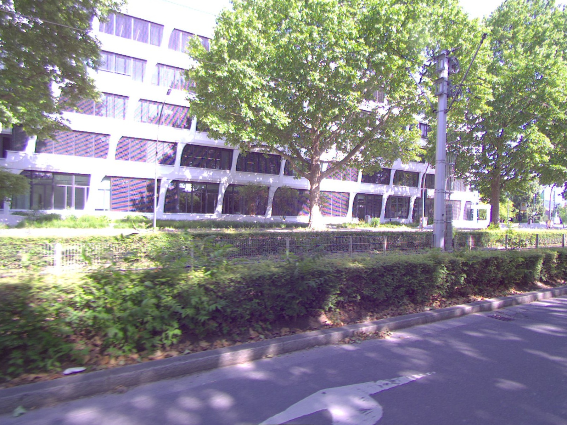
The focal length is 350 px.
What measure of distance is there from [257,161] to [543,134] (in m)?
29.9

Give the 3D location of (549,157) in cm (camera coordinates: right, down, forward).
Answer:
(2623, -521, 3433)

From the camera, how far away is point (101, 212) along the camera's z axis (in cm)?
2748

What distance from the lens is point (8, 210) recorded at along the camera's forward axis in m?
22.1

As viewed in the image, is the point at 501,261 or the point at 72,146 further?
the point at 72,146

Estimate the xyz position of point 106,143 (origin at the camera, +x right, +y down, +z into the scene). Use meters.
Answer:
(-15.59, -5.89, 30.91)

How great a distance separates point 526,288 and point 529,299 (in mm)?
476

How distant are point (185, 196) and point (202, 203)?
7.64 m

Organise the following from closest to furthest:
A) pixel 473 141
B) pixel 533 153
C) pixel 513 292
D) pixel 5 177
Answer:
pixel 513 292 < pixel 5 177 < pixel 533 153 < pixel 473 141

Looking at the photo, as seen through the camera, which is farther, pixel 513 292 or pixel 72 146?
pixel 72 146

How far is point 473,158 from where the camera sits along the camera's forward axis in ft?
131

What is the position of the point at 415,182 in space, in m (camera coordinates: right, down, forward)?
(19.40, -4.18, 51.30)

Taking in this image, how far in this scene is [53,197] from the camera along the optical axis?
34068 mm

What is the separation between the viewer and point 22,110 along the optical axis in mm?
17167

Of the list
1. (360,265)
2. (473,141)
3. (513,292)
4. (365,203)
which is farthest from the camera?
(365,203)

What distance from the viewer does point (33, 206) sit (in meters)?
26.1

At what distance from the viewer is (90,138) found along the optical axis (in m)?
30.4

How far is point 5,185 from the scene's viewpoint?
22.5 m

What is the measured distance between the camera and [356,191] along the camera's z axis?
150 ft

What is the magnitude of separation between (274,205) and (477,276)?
3290 cm

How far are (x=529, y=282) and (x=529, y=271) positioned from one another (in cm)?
24

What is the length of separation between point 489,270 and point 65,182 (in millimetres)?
31996

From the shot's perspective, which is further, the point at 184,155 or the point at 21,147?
the point at 184,155
